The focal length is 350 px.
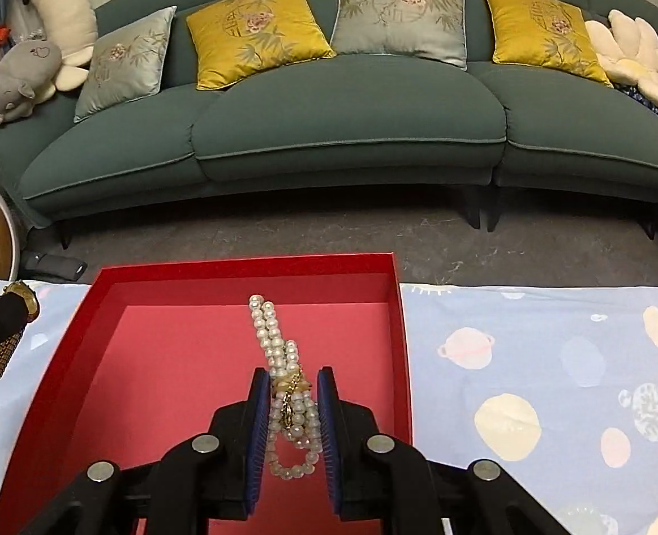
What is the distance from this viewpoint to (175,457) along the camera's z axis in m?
0.064

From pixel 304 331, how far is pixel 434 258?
2.173ft

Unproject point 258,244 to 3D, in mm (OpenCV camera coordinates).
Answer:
(-194, -64, 949)

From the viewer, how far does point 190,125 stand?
0.733 metres

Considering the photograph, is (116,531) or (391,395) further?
(391,395)

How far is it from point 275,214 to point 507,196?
73.6 centimetres

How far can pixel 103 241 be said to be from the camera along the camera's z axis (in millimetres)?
1074

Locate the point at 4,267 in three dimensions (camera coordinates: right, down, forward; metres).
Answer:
(-1.071, -0.020, 0.786)

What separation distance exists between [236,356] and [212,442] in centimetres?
17.2

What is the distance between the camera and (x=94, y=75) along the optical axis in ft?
3.037

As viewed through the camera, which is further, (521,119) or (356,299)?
(521,119)

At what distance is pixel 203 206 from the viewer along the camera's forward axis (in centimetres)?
112.4

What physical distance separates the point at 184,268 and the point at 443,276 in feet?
2.197

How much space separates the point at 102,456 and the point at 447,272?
778 millimetres

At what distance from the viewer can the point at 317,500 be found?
0.534ft

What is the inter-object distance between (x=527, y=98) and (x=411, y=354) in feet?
2.412

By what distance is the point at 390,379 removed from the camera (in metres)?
0.216

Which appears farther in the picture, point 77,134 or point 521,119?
point 77,134

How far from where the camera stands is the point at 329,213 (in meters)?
1.014

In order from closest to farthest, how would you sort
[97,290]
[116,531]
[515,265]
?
[116,531], [97,290], [515,265]

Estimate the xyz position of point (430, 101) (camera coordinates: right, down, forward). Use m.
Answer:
(0.221, -0.349, 0.657)

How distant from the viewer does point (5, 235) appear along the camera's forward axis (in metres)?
0.794

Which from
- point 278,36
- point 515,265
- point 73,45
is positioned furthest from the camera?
point 73,45
